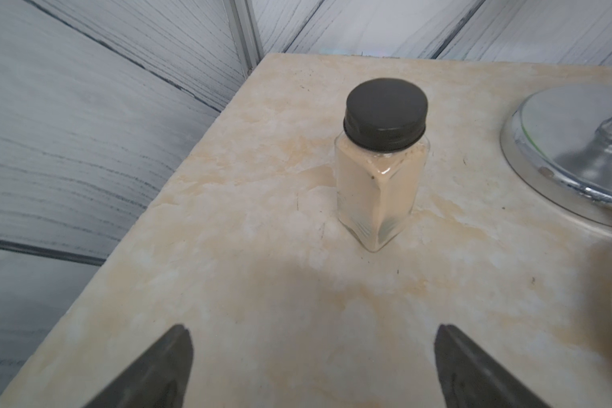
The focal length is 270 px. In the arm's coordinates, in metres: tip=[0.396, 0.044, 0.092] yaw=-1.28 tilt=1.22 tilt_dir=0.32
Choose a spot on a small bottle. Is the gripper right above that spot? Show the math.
Small bottle: pixel (382, 143)
Where the gripper would land: (318, 379)
Error right in the picture: about 0.039 m
Error up in the picture: about 0.075 m
Picture right, in the arm's axes = (cos(yaw), sin(yaw)) = (cos(-1.28), sin(-1.28)) = (0.287, -0.958)
Picture up, in the arm's axes = (-sin(yaw), cos(yaw)) = (0.958, 0.287)
Move = error right * picture right + error up * picture up = 0.039 * (0.287, -0.958) + 0.075 * (0.958, 0.287) = (0.083, -0.016) m
New position = tip + move = (0.396, 0.044) + (0.083, -0.016) = (0.479, 0.028) m
Length of the move = sqrt(0.083^2 + (-0.016)^2) = 0.085 m
Lined up (within 0.02 m)? 0.085 >= 0.02, so no
